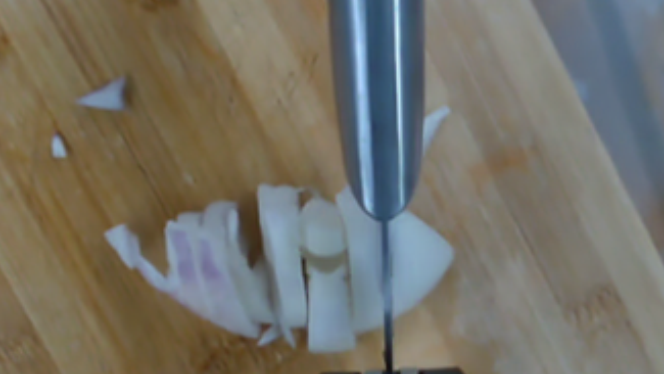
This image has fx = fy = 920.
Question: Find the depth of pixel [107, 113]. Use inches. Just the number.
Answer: 12.3

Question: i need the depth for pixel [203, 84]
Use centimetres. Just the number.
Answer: 30.9

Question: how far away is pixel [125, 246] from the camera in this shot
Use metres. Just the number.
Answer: 0.307

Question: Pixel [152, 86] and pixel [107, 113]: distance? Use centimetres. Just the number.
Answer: 1.7

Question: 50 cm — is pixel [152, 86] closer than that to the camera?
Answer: Yes

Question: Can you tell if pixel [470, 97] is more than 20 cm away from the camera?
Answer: Yes

